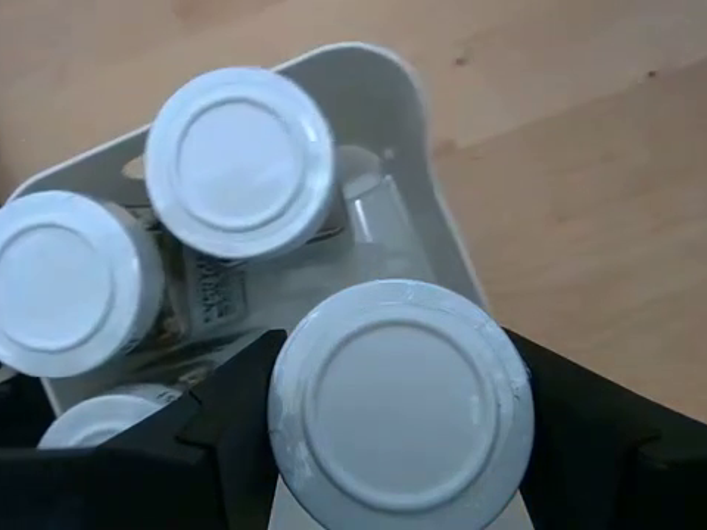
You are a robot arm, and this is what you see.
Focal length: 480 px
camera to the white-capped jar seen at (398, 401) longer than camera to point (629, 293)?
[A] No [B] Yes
[A] No
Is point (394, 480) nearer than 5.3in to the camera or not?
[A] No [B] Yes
[B] Yes
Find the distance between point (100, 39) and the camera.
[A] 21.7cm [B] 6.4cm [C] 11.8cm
[A] 21.7cm
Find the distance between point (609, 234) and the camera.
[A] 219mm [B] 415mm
[A] 219mm
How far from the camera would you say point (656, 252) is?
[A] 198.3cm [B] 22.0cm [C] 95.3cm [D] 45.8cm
[B] 22.0cm
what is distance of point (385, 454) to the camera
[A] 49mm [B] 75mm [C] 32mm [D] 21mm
[B] 75mm
